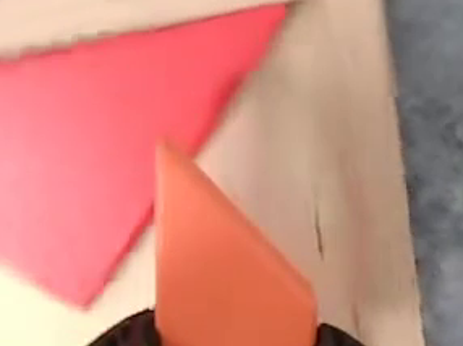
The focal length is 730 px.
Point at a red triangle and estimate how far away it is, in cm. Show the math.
Pixel: (26, 154)
Edges: (18, 59), (67, 300)
Size in the image = √((67 − 18)² + (300 − 59)²) = 246 px
Real size ≈ 4.4 cm
Distance = focal length × real size / size in the image = 730 × 4.4 / 246 = 13.1 cm
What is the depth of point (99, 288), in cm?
13.5
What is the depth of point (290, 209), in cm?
13.8
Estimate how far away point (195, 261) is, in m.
0.112
